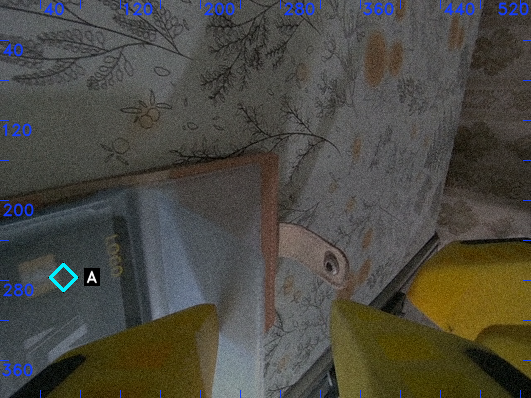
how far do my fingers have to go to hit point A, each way To touch point A, the robot must shift its gripper 61 millimeters left, 12 millimeters up and 3 millimeters forward.
